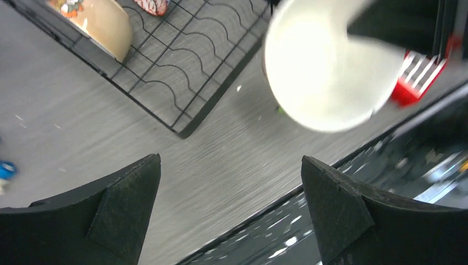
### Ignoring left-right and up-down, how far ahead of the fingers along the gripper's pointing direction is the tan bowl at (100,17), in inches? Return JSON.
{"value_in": 9.1}

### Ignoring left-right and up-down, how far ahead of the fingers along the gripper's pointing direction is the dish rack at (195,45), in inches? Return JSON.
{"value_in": 11.9}

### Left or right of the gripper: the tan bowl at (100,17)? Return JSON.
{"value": "left"}

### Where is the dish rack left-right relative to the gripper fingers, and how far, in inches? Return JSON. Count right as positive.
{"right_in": -2.5}

